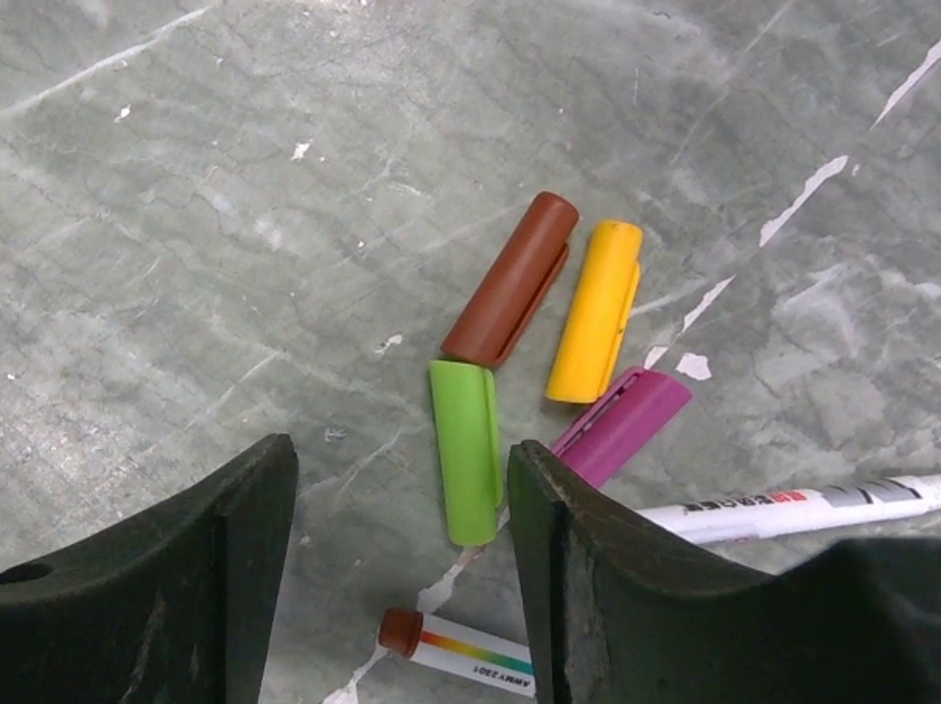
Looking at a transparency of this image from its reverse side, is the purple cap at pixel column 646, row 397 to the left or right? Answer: Left
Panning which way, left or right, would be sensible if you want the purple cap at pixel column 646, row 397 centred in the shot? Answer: Right
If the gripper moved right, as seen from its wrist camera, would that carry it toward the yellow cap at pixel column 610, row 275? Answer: Yes
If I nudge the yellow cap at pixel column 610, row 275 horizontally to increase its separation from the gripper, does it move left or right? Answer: Right
